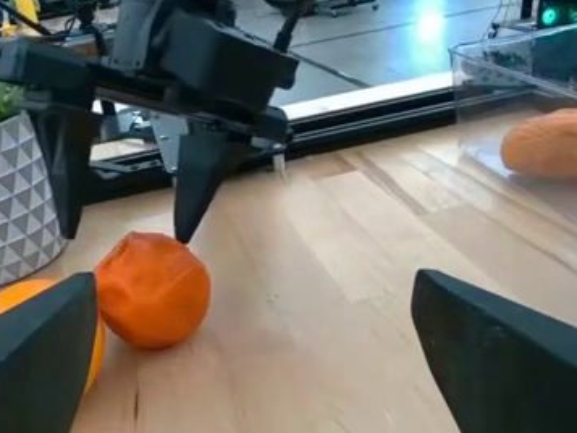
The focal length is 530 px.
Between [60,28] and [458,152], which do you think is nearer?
[458,152]

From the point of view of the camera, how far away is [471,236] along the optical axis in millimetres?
412

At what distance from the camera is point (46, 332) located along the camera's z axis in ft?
0.25

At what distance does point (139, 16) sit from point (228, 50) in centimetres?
5.6

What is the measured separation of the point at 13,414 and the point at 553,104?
404mm

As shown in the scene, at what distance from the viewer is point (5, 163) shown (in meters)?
0.36

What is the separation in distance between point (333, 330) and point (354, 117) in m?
0.35

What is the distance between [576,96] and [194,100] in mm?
255

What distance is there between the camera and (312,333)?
328mm

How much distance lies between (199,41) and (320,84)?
349.4 centimetres

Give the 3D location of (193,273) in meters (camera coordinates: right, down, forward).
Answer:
(-0.058, 0.034, 0.311)

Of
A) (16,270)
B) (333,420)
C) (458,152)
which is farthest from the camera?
(458,152)

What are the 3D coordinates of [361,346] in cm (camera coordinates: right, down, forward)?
(4.1, 7.5, 31.6)

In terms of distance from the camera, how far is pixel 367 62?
4000mm

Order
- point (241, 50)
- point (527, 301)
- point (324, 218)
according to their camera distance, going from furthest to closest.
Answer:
point (324, 218), point (527, 301), point (241, 50)

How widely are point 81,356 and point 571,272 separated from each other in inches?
13.80

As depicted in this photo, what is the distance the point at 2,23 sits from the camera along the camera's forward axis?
172.0 cm

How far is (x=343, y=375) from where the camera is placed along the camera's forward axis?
0.30m

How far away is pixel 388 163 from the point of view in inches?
21.16

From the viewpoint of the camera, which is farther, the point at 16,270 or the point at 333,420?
the point at 16,270

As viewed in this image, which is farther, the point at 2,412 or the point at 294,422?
the point at 294,422

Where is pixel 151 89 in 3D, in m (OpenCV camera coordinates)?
(-0.073, -0.067, 0.269)

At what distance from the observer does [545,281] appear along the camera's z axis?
0.36 metres
